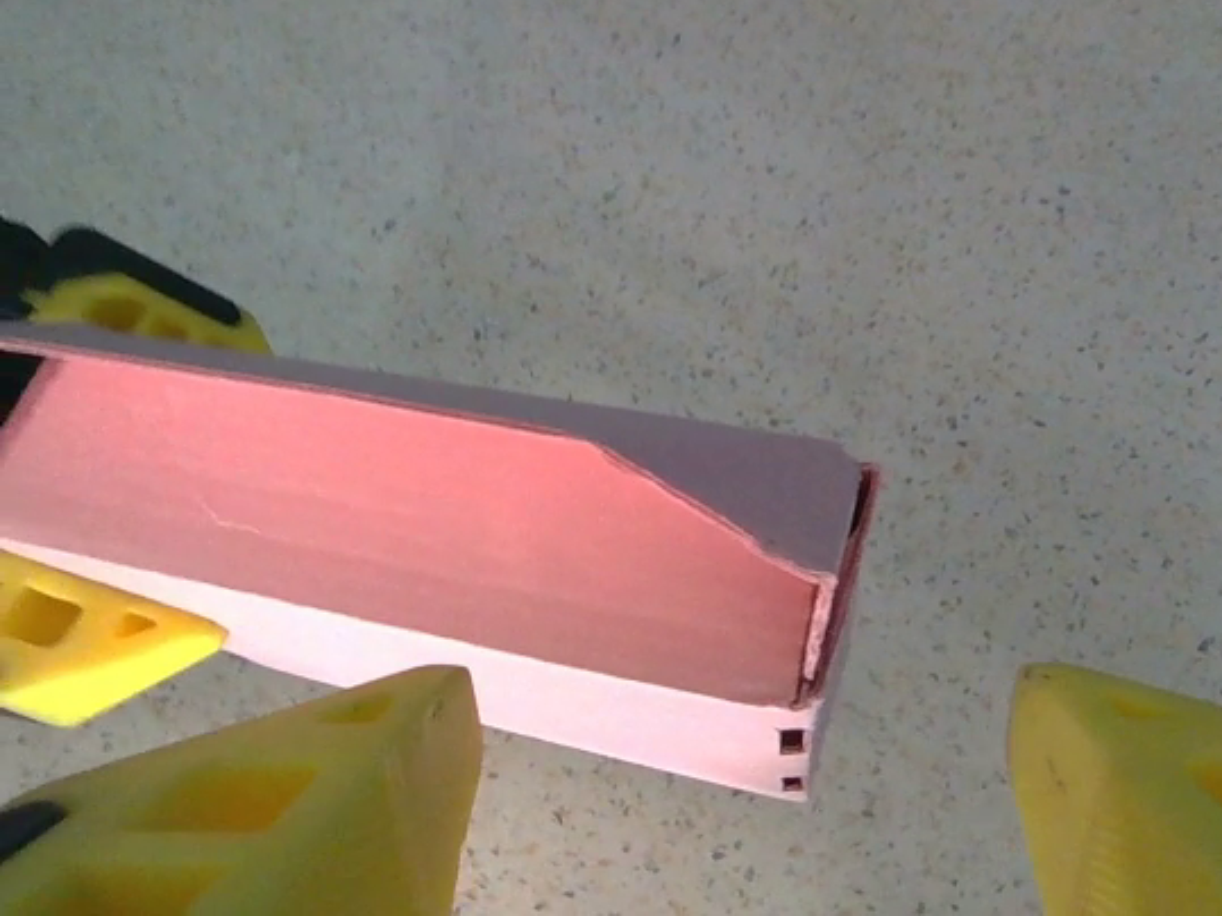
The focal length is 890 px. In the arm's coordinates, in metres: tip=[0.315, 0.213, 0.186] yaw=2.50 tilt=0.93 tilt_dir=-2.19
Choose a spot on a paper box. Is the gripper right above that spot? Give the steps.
Paper box: at (638, 577)
Where the gripper would land: (754, 751)
Error right in the image ~ -0.017 m
Error up in the image ~ 0.024 m
Image right, in the arm's axes = (cos(yaw), sin(yaw)) = (cos(2.50), sin(2.50)) = (-0.801, 0.598)
Image up, in the arm's axes = (-sin(yaw), cos(yaw)) = (-0.598, -0.801)
Move = error right * image right + error up * image up = -0.017 * (-0.801, 0.598) + 0.024 * (-0.598, -0.801) = (-0.001, -0.029) m
Target = tip + move = (0.315, 0.213) + (-0.001, -0.029) = (0.314, 0.184) m
Distance to move = sqrt((-0.001)**2 + (-0.029)**2) = 0.029 m
Lined up (within 0.02 m)? 0.029 >= 0.02, so no
